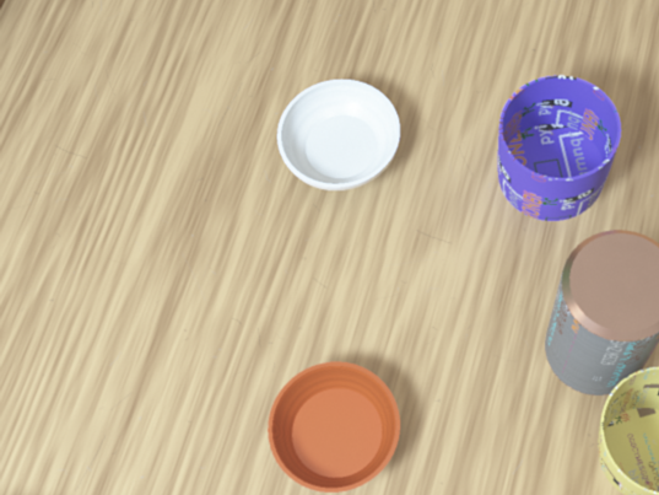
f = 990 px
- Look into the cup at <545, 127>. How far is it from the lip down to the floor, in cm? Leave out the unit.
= 5.8
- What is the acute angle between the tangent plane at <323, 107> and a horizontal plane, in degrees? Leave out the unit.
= 38
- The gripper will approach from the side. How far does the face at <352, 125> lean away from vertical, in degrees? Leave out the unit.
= 90
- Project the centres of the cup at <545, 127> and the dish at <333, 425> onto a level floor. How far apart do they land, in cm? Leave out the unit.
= 23.8
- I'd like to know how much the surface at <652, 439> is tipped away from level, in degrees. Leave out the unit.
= 0
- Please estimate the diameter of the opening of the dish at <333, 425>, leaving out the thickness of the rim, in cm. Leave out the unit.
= 7.9
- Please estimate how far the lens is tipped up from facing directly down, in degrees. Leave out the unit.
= 24
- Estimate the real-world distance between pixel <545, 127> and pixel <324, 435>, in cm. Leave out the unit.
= 27.0
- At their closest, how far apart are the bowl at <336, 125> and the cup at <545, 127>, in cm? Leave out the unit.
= 7.0
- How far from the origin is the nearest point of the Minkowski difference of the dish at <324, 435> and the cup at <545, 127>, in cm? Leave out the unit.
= 15.8
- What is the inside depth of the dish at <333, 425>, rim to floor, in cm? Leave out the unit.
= 1.9
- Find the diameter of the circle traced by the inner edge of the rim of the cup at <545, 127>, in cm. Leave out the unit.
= 7.5
